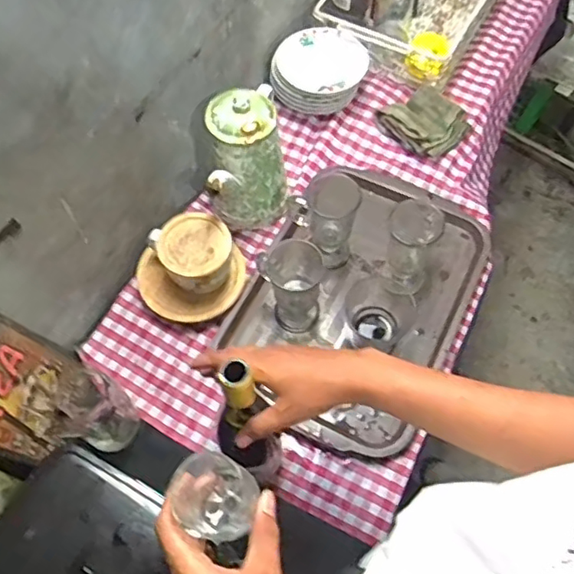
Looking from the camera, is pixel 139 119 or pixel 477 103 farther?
pixel 477 103

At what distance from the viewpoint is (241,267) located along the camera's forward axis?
906mm

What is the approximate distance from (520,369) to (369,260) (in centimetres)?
91.2

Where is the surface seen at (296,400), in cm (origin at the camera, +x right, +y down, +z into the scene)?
(0.8, 10.2, 53.9)

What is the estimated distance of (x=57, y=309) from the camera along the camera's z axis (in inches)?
32.20

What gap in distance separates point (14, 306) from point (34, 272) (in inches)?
1.89

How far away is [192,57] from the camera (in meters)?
0.828

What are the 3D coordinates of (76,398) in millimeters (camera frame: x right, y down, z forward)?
(-283, 149, 805)

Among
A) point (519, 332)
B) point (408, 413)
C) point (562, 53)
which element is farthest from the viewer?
point (519, 332)

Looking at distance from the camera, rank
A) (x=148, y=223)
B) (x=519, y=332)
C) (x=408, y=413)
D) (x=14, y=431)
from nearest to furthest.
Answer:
(x=408, y=413), (x=14, y=431), (x=148, y=223), (x=519, y=332)

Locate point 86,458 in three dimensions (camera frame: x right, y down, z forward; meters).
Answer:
(-0.184, 0.158, 0.551)

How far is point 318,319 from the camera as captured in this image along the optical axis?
2.949 ft

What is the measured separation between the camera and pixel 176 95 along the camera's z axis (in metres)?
0.836

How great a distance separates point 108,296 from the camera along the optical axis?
2.947ft

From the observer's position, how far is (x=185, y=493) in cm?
45.7

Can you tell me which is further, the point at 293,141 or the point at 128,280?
the point at 293,141

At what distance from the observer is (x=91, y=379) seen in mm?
836

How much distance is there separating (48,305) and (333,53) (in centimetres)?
61.5

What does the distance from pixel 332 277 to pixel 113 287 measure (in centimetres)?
33.1

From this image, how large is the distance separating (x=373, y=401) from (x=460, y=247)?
488 mm

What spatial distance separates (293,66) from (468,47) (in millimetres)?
334

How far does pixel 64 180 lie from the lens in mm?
709

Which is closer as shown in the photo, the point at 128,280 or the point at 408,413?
the point at 408,413
